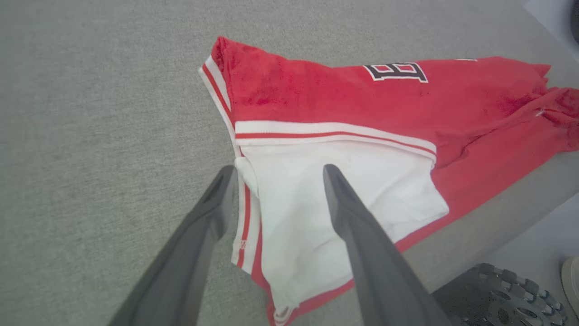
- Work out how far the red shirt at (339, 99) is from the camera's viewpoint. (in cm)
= 19.1
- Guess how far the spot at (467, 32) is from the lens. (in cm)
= 29.9
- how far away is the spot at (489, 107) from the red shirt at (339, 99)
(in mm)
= 185
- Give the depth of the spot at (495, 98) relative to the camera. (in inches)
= 9.5
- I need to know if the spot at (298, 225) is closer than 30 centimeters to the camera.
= yes
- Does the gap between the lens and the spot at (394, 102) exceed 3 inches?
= yes
